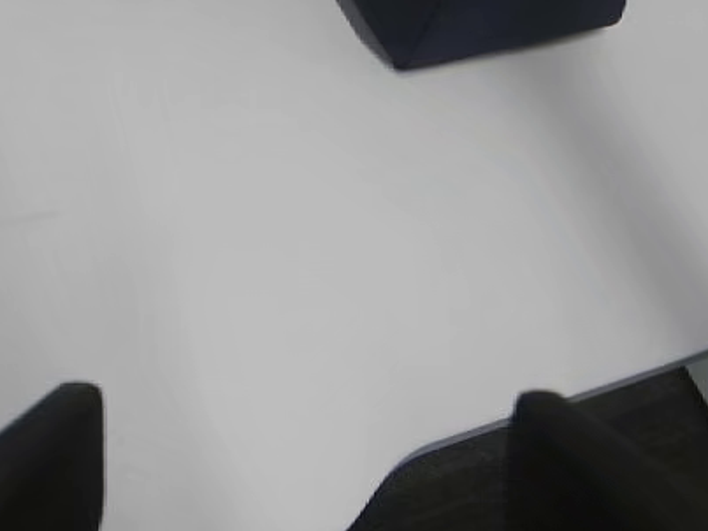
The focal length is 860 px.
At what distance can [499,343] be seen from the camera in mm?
404

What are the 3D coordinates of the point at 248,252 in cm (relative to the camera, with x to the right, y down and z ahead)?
(-5.1, -0.6, 41.2)

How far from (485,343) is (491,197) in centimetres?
8.2

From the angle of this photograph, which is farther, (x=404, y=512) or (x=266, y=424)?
(x=404, y=512)

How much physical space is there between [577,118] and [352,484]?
24.0 cm

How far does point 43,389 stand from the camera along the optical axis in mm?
365

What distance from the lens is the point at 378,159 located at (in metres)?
0.449

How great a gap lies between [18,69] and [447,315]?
0.850ft

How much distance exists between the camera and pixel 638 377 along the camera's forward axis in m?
0.413

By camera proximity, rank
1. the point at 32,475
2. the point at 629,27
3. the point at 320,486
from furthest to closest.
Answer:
the point at 629,27
the point at 320,486
the point at 32,475

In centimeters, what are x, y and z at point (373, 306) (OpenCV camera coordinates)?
(0.9, 1.9, 40.5)

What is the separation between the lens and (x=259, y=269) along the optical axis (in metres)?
0.408

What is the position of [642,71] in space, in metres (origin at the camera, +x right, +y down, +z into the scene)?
(0.162, -0.110, 0.502)

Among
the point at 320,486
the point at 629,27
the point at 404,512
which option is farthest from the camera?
the point at 404,512

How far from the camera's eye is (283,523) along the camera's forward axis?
1.149 feet

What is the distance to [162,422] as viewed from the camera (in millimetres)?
364

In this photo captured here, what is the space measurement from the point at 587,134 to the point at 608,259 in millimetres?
78

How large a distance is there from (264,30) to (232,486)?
0.259m

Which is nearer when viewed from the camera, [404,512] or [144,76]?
[144,76]

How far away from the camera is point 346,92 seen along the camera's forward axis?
469 millimetres

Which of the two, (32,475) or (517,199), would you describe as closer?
(32,475)

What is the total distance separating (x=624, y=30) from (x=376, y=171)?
185 mm

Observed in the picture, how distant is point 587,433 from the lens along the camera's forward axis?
0.105 metres
